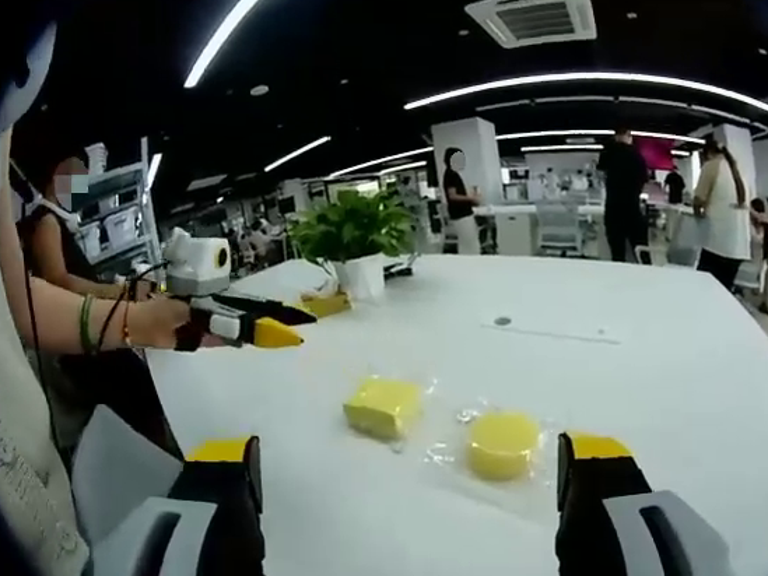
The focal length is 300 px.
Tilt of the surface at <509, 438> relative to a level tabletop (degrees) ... 3
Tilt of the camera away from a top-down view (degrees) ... 73
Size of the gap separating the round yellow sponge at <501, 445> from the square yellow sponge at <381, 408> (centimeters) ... 9.0
